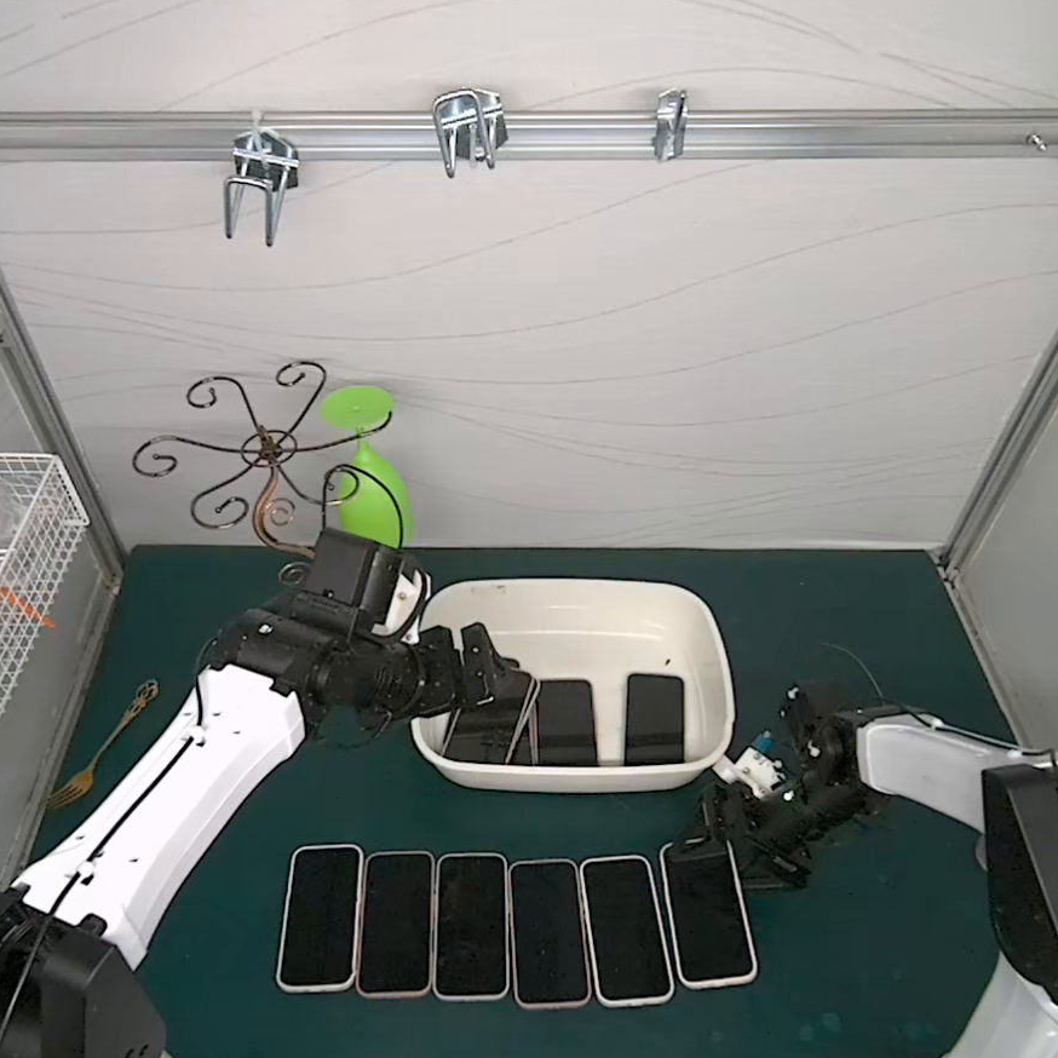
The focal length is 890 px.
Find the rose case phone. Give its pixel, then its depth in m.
(398, 892), 0.920 m
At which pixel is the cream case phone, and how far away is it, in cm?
(621, 908), 90.4 cm
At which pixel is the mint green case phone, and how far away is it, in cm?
(470, 929), 89.0 cm
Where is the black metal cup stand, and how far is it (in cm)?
(216, 507), 82.7 cm
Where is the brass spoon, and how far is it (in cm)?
(68, 792), 100.1 cm
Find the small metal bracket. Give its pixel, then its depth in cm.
(668, 141), 79.6 cm
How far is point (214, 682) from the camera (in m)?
0.55
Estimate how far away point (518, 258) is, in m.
0.95
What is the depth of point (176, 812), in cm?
48.5
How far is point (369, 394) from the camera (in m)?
0.93
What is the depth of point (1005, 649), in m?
1.20
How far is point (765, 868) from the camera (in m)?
0.86
